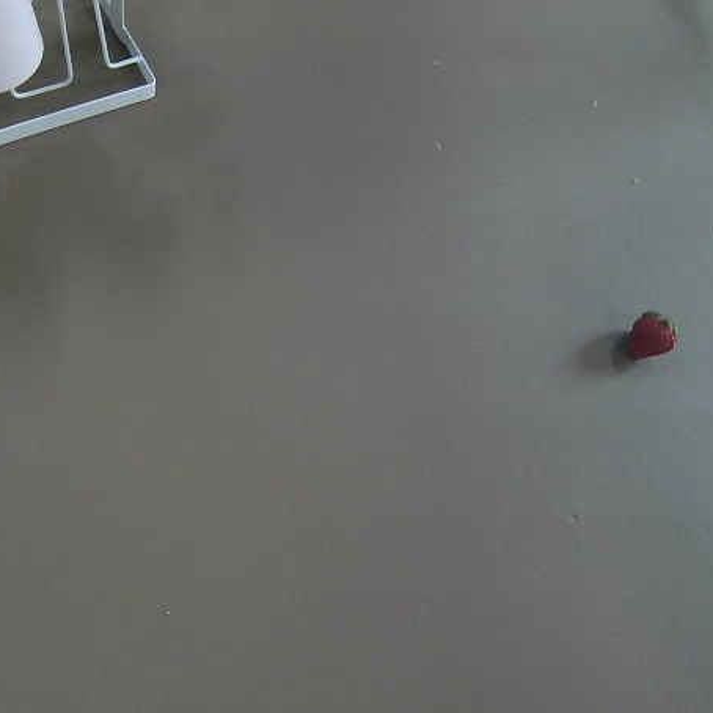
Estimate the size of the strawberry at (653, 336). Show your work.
Actual size ≈ 3.2 cm
Edge pixels: (653, 311), (653, 355)
Size in pixels = 355 − 311 = 44 px
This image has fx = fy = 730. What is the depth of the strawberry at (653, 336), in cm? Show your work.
Distance from the camera = focal length × actual size / size in pixels = 730 × 3.2 / 44 = 53.1 cm
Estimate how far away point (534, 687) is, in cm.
45.5
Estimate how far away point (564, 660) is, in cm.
46.5
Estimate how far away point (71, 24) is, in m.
0.560
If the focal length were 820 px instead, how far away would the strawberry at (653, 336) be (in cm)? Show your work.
Distance from the camera = focal length × actual size / size in pixels = 820 × 3.2 / 44 = 59.6 cm
